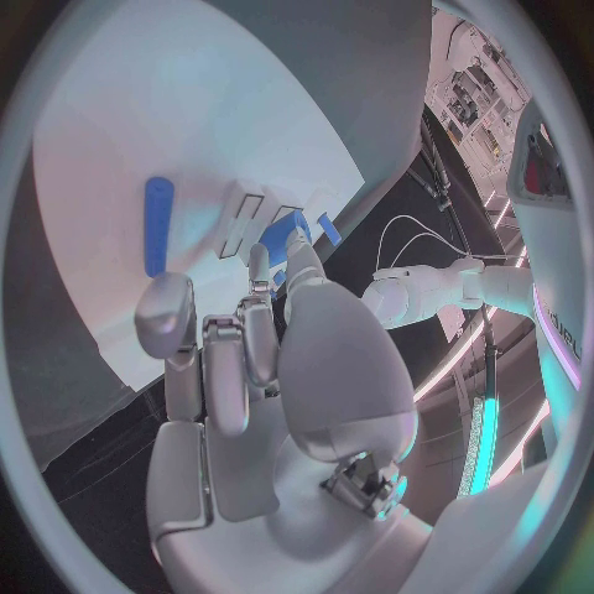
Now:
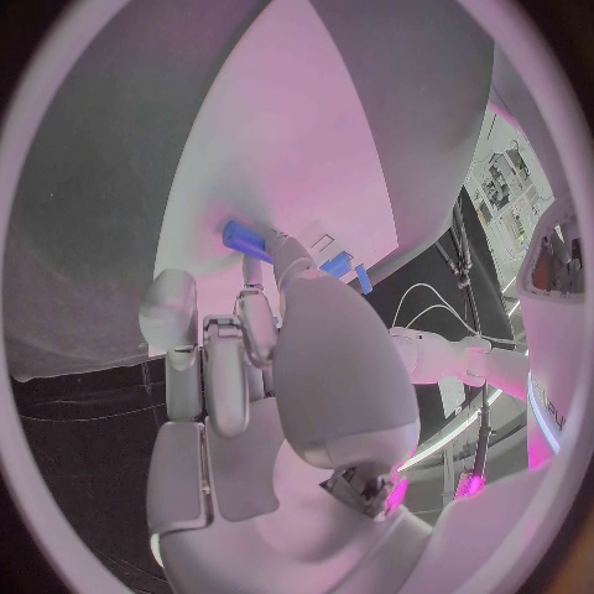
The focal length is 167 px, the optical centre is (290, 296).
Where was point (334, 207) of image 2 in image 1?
[250, 163]
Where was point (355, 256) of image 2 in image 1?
[307, 208]
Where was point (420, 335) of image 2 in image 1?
[407, 272]
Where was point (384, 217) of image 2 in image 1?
[330, 153]
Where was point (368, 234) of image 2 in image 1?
[316, 180]
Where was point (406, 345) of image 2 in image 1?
[394, 287]
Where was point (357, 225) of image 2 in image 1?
[295, 174]
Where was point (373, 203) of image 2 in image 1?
[306, 140]
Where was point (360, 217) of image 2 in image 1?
[295, 162]
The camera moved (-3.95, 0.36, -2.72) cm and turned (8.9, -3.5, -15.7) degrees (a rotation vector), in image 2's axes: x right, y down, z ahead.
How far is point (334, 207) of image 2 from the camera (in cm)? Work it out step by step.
Match in image 1: (250, 163)
Lens distortion: too large to triangulate
Depth by eye ≈ 13.0 cm
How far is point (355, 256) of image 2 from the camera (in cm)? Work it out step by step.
Match in image 1: (307, 208)
Lens distortion: too large to triangulate
Depth by eye ≈ 23.7 cm
